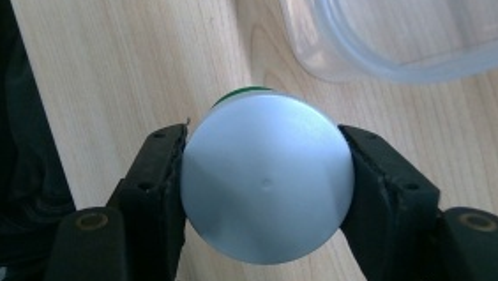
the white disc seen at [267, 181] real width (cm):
3.8
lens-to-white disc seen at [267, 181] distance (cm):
8.4
